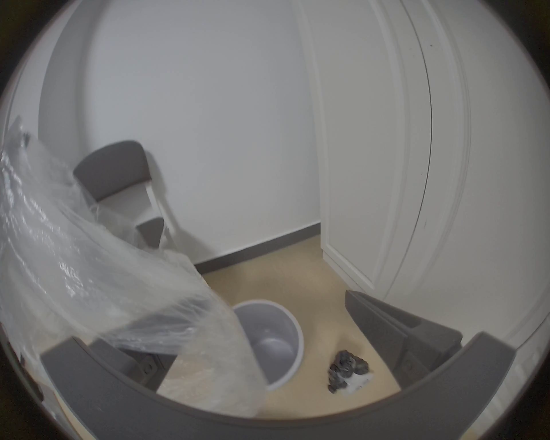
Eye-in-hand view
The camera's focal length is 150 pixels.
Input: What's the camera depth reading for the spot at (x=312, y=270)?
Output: Roughly 0.734 metres
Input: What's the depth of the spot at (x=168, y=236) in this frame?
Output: Roughly 0.602 metres
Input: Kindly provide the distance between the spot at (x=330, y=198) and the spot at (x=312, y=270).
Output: Roughly 0.391 metres
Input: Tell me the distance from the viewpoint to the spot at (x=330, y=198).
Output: Roughly 0.548 metres
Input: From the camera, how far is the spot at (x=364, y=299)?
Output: Roughly 0.071 metres
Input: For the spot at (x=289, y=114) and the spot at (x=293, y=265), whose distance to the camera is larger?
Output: The spot at (x=293, y=265)
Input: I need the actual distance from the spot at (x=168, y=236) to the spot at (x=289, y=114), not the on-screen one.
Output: Roughly 0.819 metres
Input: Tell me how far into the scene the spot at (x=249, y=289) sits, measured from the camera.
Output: Roughly 0.687 metres
